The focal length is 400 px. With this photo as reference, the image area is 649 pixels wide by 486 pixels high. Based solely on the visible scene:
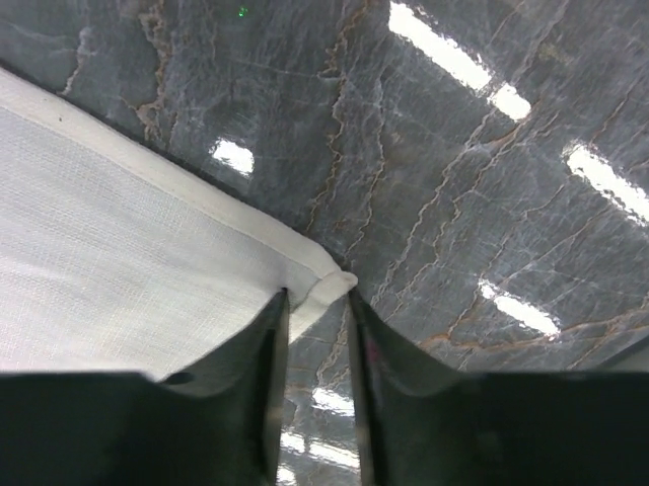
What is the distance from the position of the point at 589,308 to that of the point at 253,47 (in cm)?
15.6

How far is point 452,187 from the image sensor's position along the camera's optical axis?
12.4 cm

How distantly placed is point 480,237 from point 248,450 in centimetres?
10.3

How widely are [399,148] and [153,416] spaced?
3.87 inches

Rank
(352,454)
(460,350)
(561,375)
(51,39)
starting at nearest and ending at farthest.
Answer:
(561,375) → (51,39) → (460,350) → (352,454)

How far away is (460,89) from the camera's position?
10.6cm

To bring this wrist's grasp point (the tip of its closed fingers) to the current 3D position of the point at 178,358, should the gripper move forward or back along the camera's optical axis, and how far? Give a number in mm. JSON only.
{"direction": "forward", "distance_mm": 26}

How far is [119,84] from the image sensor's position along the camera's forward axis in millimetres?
105

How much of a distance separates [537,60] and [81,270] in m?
0.161

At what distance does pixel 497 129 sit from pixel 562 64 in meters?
0.022

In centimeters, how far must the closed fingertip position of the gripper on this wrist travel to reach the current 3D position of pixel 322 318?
1.4

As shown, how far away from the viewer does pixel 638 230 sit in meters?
0.134

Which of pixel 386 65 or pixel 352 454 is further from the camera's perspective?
pixel 352 454

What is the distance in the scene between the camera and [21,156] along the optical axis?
0.117 meters

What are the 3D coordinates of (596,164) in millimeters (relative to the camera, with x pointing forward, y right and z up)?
(119, 83, 24)

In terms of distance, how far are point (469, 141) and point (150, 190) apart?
0.319 ft

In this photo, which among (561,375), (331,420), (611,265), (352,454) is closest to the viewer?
(561,375)

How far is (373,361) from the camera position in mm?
83

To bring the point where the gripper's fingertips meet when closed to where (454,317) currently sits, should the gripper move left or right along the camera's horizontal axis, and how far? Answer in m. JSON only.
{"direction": "right", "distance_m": 0.055}

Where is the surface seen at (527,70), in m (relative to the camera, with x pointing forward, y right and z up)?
(0.103, 0.054, 0.046)

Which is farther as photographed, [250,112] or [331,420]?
[331,420]

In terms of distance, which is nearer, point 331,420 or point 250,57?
point 250,57

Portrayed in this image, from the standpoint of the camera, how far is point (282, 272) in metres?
0.145

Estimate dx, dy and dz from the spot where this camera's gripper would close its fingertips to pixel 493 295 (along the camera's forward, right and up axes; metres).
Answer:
(0.003, 0.067, 0.001)

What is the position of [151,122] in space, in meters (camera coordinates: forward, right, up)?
(0.111, -0.048, 0.035)

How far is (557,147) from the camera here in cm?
11.6

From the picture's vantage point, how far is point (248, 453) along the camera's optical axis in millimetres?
66
